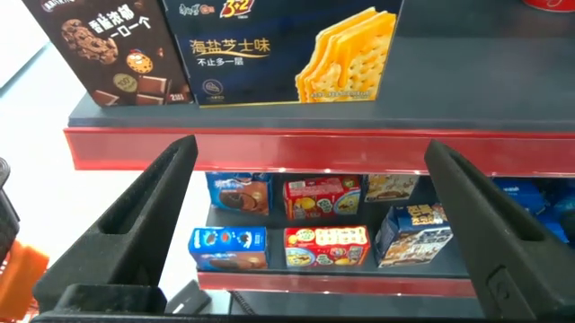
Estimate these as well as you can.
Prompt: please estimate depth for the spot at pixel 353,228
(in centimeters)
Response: 52.2 cm

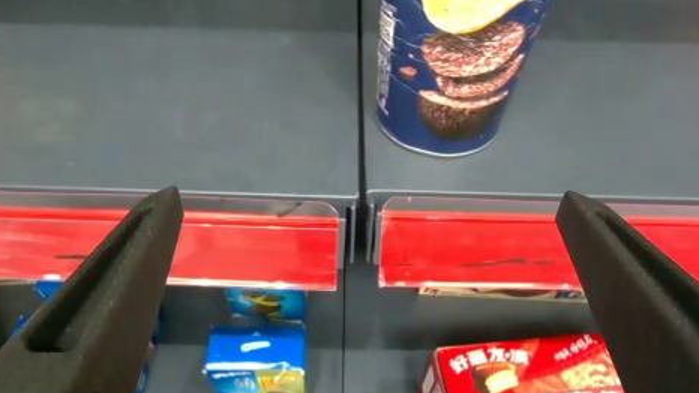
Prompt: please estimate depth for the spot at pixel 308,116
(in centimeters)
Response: 27.8 cm

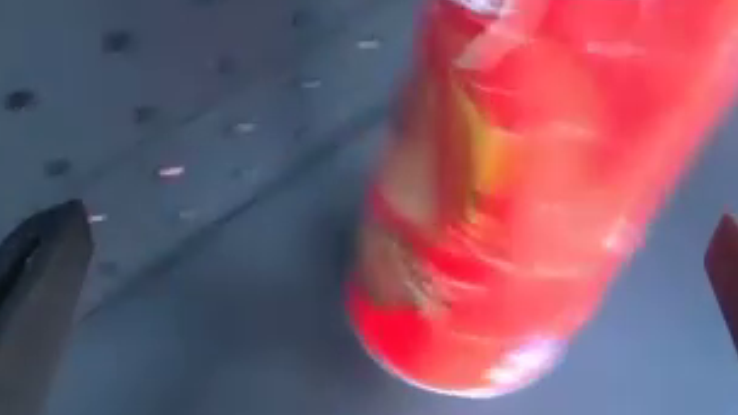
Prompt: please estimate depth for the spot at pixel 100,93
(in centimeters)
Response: 18.2 cm

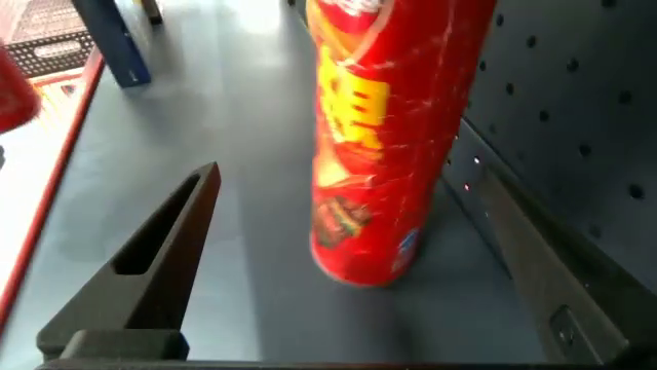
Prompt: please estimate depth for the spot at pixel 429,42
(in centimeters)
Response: 9.9 cm

